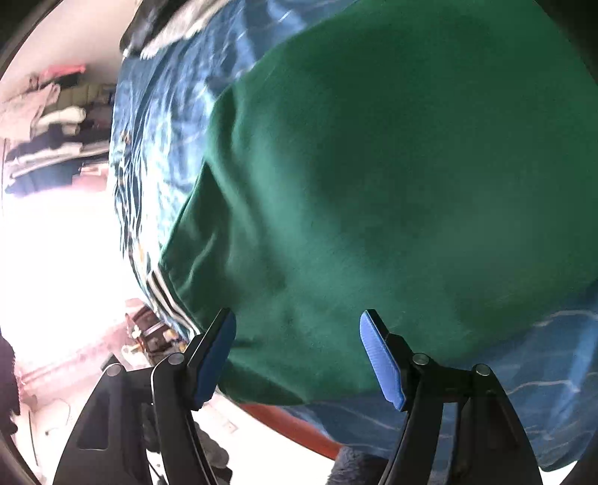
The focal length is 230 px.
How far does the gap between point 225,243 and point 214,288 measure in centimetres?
8.6

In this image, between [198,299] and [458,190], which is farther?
[198,299]

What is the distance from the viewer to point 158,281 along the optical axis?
414mm

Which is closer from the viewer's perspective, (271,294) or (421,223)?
(421,223)

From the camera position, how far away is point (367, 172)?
176mm

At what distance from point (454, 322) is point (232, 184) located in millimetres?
286

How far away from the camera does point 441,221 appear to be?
5.94 inches

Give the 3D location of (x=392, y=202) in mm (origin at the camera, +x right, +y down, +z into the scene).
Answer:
(76, -40, 171)

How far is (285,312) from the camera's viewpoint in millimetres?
273

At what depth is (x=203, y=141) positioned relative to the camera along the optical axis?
0.323 metres

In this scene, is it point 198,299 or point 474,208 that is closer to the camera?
point 474,208

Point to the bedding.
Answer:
[157,131]

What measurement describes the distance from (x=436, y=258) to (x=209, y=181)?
0.965 ft

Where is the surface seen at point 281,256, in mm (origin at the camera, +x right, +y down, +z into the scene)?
(-18, 5, 258)

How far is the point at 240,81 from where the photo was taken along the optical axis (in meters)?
0.225

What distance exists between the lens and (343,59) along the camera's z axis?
0.155 meters

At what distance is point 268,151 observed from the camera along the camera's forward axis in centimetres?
22.4

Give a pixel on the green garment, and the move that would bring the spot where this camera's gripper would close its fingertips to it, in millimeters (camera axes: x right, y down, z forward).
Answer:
[374,187], offset (62, -90, 47)

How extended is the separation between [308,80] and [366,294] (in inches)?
8.54
